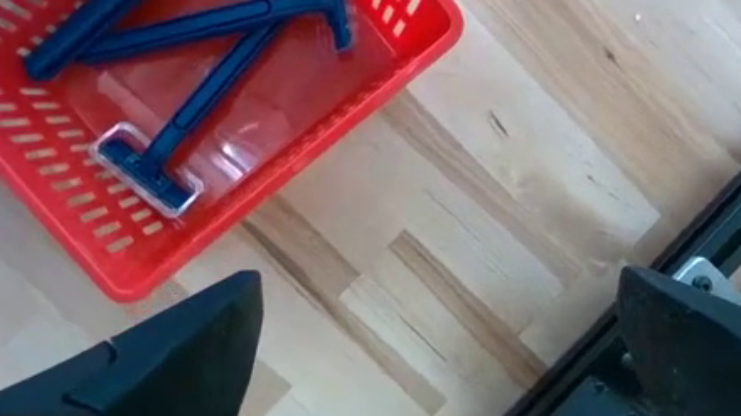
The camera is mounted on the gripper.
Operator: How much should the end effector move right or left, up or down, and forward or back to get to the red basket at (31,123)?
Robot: 148 mm left / 14 mm up / 105 mm forward
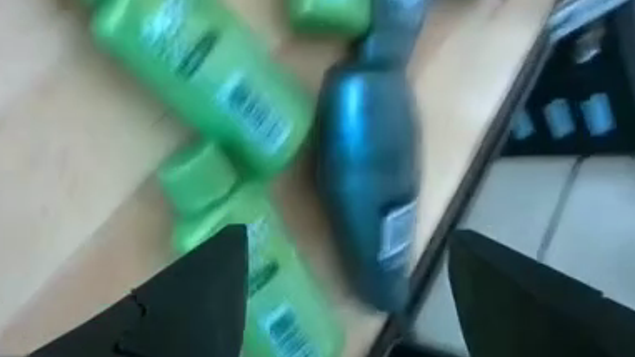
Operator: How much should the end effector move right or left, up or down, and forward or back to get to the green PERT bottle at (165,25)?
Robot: 52 mm left / 36 mm up / 72 mm forward
